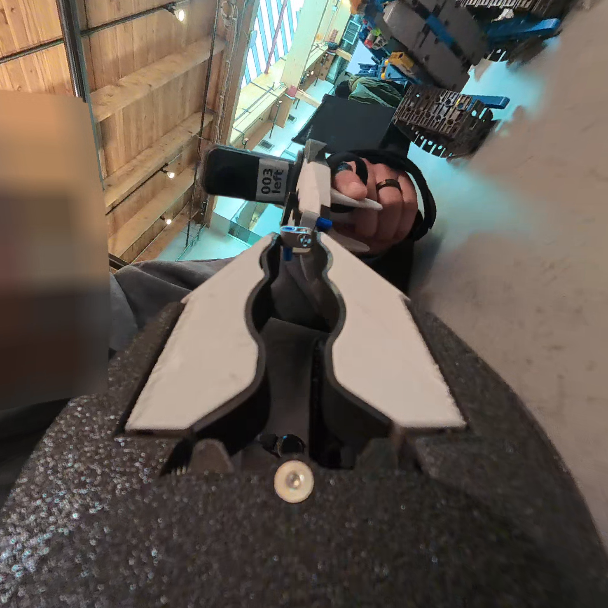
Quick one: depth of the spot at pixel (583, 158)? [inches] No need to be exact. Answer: Roughly 7 inches.
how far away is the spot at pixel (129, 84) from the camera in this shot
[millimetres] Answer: Roughly 3500 millimetres.
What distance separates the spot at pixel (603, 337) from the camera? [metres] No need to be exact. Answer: Roughly 0.13 metres.
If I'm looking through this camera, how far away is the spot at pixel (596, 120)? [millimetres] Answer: Roughly 177 millimetres.
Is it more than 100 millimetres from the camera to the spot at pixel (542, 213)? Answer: Yep.
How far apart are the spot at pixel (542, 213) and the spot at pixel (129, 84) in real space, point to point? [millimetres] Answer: Roughly 4658 millimetres.
